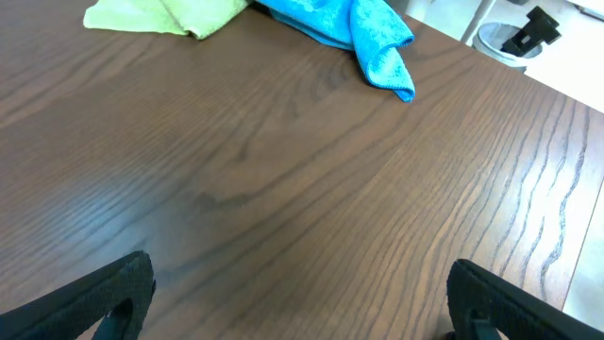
(1) What is the distance between the spot at <142, 150> and the spot at <289, 66>, measured point to point in centimeters? Roughly is fine.
Solution: About 18 centimetres
(2) Can you measure the spot at <584, 171> to the spot at <347, 239> in centimeters? Roughly is fine.
Solution: About 26 centimetres
(3) How much farther off is the spot at <584, 171> than the spot at <347, 239> in centimeters? Roughly is fine.
Solution: About 6 centimetres
